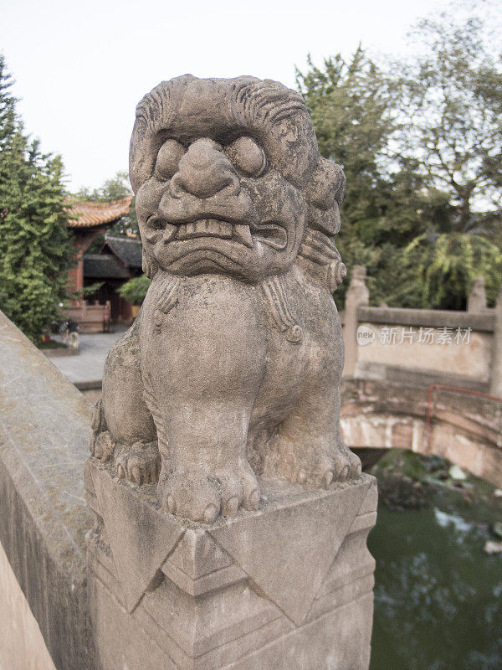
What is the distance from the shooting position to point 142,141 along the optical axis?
1359 millimetres

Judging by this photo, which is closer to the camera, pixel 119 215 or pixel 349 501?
pixel 349 501

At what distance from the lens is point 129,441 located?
4.95 ft

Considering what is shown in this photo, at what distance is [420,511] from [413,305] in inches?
199

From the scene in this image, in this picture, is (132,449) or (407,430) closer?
(132,449)

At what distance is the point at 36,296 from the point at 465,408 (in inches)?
315

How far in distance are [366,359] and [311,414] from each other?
6.85 m

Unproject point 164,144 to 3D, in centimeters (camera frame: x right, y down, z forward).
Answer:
(-23, -50, 130)

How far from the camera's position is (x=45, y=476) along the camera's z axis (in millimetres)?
2172

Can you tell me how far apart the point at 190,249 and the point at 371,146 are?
36.4 feet

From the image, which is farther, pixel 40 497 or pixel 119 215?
pixel 119 215

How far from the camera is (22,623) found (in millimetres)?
2240

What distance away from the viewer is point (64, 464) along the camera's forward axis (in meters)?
2.29

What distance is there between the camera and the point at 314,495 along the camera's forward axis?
4.56 ft

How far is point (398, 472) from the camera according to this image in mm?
10570

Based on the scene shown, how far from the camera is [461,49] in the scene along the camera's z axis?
1157 cm

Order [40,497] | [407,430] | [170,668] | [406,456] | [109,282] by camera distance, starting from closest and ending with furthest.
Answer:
[170,668] < [40,497] < [407,430] < [406,456] < [109,282]

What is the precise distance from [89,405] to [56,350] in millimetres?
8200

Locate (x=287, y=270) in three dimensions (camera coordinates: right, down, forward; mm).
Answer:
(102, -182, 1396)

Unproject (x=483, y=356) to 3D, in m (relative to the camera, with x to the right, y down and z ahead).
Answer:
(3.14, 0.29, 6.72)

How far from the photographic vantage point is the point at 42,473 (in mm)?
2186

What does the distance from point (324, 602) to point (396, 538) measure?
7338mm

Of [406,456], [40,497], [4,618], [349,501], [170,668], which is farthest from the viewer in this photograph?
[406,456]
